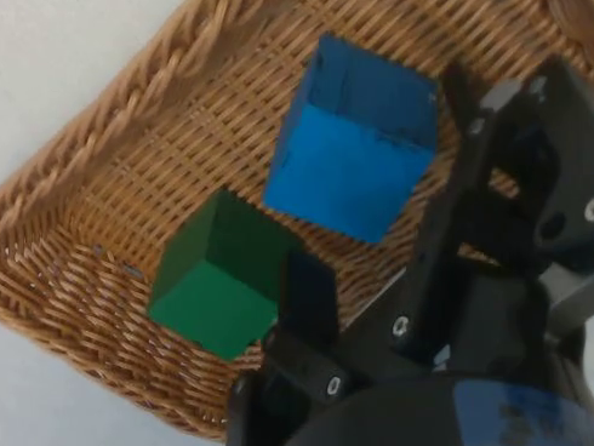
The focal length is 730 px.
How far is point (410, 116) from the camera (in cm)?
27.0
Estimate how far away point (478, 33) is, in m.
0.285
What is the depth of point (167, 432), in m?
0.536
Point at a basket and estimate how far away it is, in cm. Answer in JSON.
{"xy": [57, 252], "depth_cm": 37.5}
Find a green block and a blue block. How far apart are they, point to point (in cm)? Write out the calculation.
Green block: pixel (216, 285), depth: about 32.1 cm
Blue block: pixel (357, 143), depth: about 26.0 cm
Gap in the image plane: about 7.5 cm
Depth gap = 32.1 - 26.0 = 6.1 cm
Total distance = sqrt(gap in the image plane^2 + depth gap^2) = sqrt(7.5^2 + 6.1^2) = 9.7 cm
